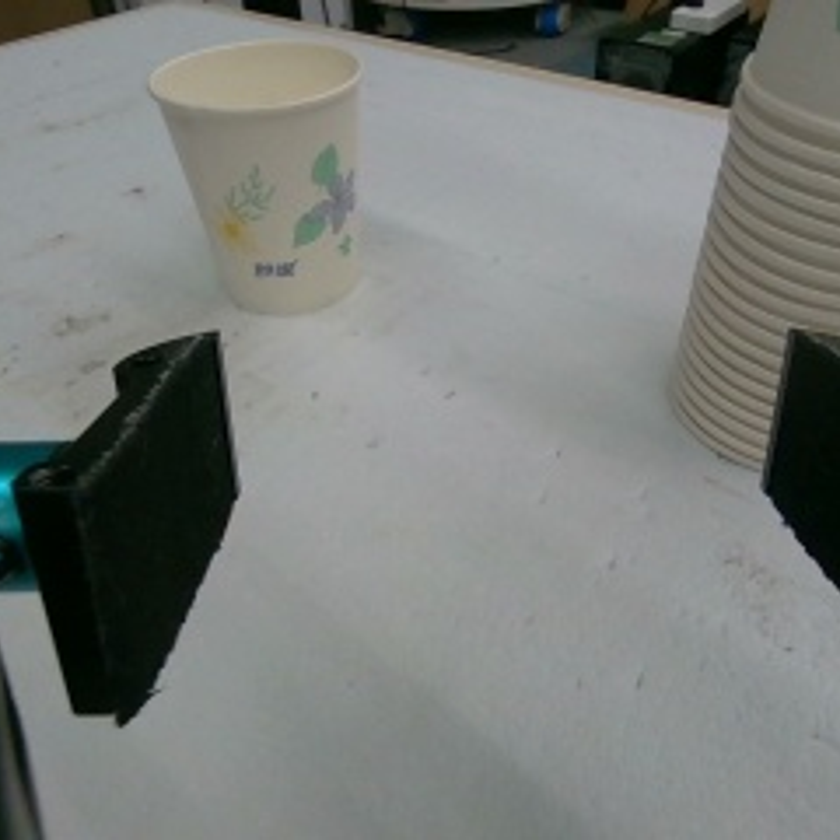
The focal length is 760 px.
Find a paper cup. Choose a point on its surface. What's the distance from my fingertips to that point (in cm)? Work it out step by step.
Where the fingertips would meet: pixel (500, 463), depth ≈ 11.2 cm
Paper cup: pixel (285, 257), depth ≈ 26.7 cm
Forward = object depth - fingertip depth = 26.7 - 11.2 = 15.5 cm
Right of the fingertips ≈ -6.3 cm
Down from the fingertips ≈ -6.3 cm
Distance = √(forward² + right² + down²) = √(15.5² + (-6.3)² + (-6.3)²) = 17.9 cm
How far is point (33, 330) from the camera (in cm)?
28.5
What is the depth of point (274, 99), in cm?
28.7
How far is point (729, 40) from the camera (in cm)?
160.2
